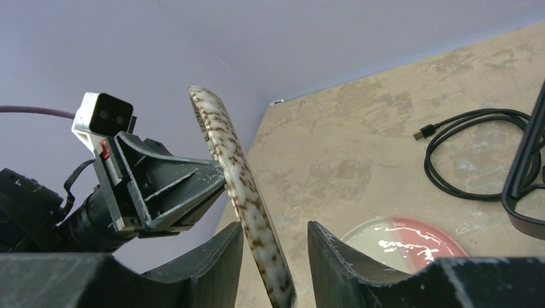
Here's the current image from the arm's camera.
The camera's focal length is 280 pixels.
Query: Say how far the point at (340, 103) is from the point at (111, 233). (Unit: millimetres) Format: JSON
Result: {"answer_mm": 512}
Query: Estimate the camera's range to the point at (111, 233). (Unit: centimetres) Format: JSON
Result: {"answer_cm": 25.5}
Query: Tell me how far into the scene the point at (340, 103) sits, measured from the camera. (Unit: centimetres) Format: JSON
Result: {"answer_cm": 62.7}
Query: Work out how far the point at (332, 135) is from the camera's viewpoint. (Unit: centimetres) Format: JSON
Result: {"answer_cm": 59.2}
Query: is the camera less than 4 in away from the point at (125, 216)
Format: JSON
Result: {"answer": false}
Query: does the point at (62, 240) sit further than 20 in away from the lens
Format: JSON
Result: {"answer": false}
